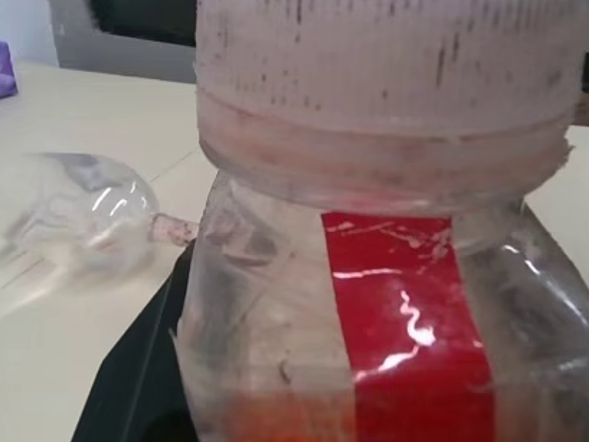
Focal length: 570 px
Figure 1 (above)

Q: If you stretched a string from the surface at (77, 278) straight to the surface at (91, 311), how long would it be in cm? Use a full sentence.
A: As the crow flies, the surface at (77, 278) to the surface at (91, 311) is 3.5 centimeters.
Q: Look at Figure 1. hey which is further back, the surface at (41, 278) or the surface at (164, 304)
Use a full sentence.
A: Of the surface at (41, 278) and the surface at (164, 304), the more distant from the viewpoint is the surface at (41, 278).
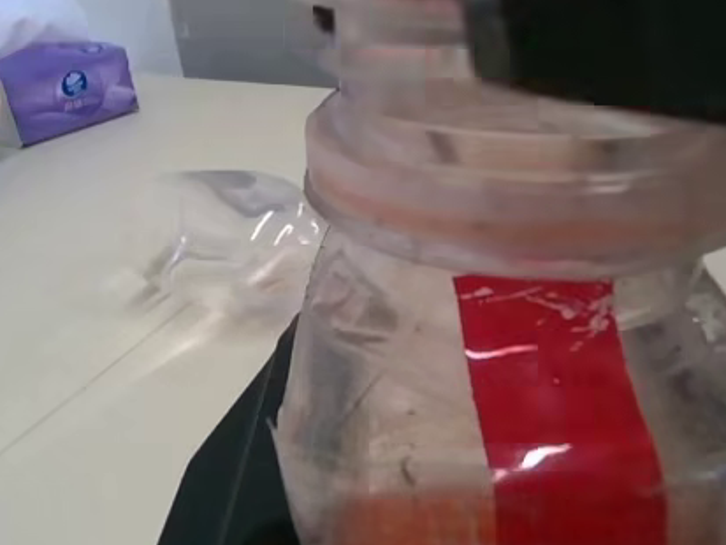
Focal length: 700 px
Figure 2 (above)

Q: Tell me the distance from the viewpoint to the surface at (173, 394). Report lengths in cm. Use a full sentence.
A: In this image, the depth of the surface at (173, 394) is roughly 30.2 centimeters.
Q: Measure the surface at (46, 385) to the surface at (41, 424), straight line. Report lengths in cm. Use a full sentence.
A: As the crow flies, the surface at (46, 385) to the surface at (41, 424) is 2.6 centimeters.
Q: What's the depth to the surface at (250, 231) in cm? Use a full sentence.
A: Looking through the camera, the surface at (250, 231) is about 33.3 centimeters away.
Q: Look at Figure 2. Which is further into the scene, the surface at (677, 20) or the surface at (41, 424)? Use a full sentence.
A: Given the surface at (677, 20) and the surface at (41, 424), the farther one from the lens is the surface at (41, 424).
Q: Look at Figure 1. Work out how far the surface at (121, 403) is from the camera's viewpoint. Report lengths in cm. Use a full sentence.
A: The distance between the lens and the surface at (121, 403) is 6.3 centimeters.
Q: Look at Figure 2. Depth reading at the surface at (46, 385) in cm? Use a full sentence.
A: The surface at (46, 385) lies at roughly 31.8 centimeters from the camera.
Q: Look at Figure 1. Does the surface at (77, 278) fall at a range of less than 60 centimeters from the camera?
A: yes
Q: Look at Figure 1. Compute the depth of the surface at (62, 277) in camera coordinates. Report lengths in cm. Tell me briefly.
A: The surface at (62, 277) is at a depth of 33.6 centimeters.
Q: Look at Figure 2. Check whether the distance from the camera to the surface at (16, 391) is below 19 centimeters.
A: no
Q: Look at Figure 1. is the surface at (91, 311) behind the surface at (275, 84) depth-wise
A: yes
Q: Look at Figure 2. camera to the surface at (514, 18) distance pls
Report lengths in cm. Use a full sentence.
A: From the lens, the surface at (514, 18) is about 5.8 centimeters away.
